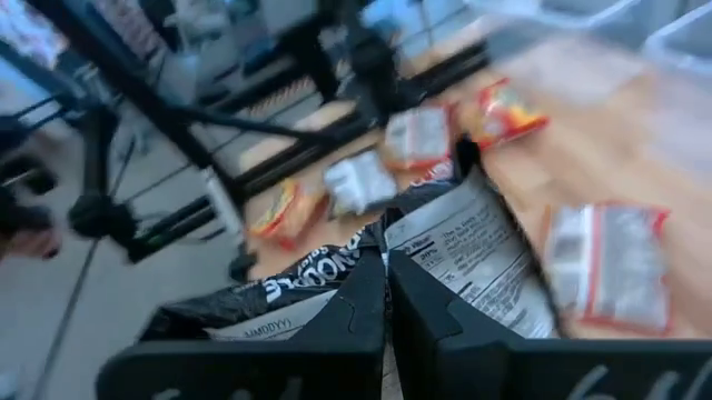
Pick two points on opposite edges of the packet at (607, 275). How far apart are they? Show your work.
Physical span ≈ 13.0 cm
Endpoints: (607, 203), (607, 325)
Span in the image = 325 − 203 = 122 px
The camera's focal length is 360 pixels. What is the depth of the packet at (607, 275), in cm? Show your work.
Distance = focal length × physical span / span in the image = 360 × 13.0 / 122 = 38.4 cm
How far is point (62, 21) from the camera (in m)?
0.45
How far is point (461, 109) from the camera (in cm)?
59.5
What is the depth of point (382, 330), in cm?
6.2
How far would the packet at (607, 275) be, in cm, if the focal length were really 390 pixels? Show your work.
Distance = focal length × physical span / span in the image = 390 × 13.0 / 122 = 41.6 cm
